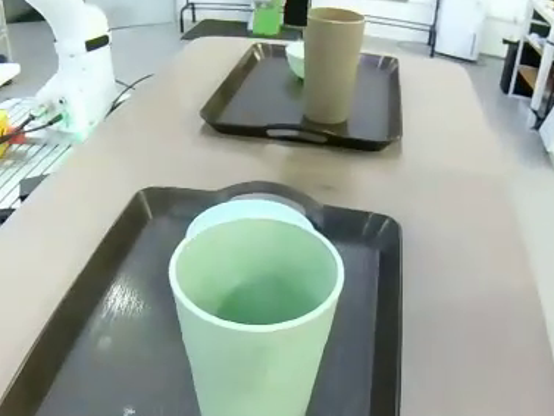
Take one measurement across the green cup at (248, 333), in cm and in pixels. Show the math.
Physical size: about 7.6 cm
Edge pixels: (178, 313), (320, 355)
Size in the image = sqrt((320 - 178)^2 + (355 - 313)^2) = 148 px
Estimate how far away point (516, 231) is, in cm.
59.2
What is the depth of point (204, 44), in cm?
105.7
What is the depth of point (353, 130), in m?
0.75
